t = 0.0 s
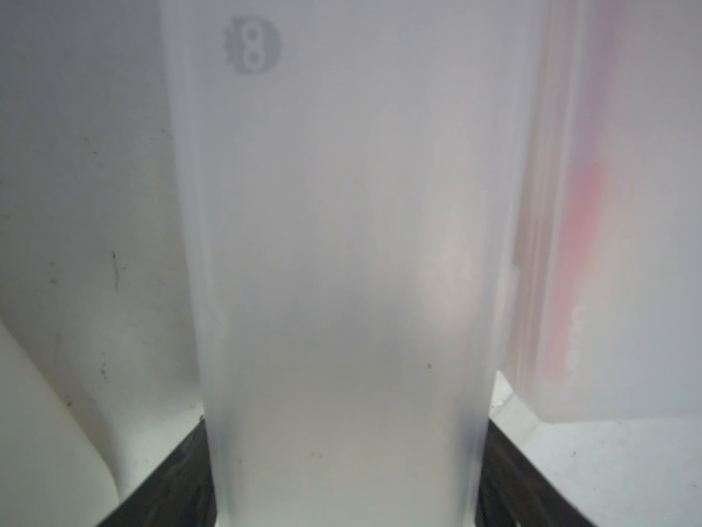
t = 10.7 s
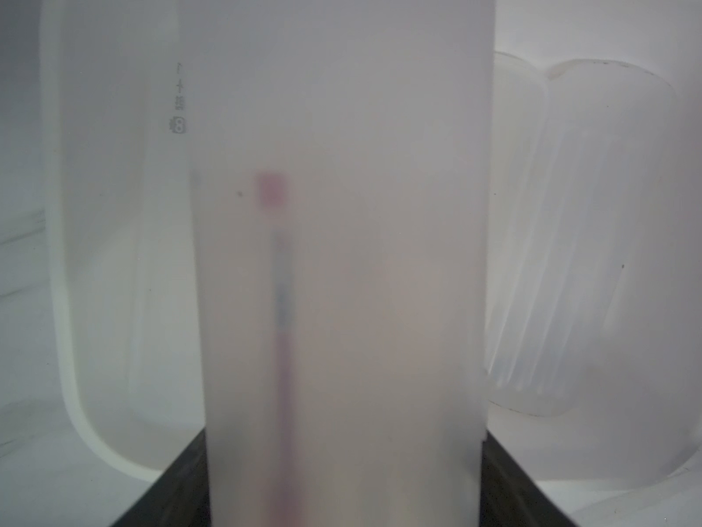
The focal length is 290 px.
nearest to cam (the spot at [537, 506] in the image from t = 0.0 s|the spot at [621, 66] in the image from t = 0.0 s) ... the spot at [537, 506] in the image from t = 0.0 s
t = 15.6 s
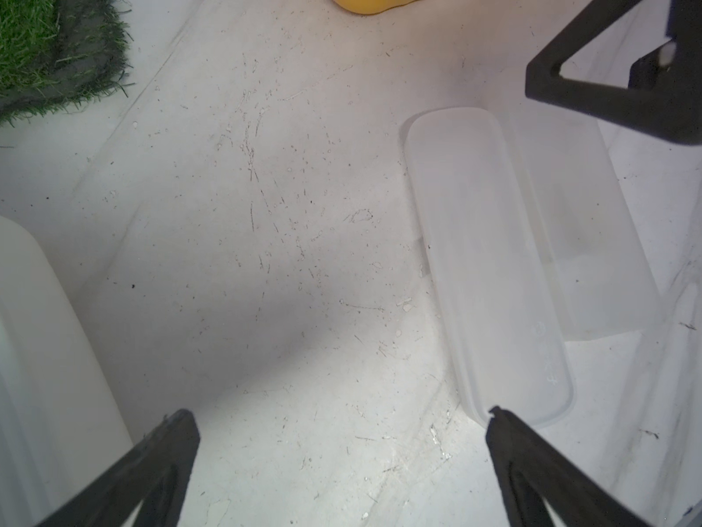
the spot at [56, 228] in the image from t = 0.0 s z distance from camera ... 97mm
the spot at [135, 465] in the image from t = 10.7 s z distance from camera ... 151mm
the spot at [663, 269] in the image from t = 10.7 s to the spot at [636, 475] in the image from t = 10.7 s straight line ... 114mm
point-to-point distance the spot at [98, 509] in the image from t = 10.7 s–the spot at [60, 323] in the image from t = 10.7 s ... 190mm
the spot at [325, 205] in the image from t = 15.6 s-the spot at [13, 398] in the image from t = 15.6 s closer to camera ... the spot at [13, 398] in the image from t = 15.6 s
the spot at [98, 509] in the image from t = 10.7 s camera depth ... 233mm
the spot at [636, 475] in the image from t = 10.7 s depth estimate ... 173mm
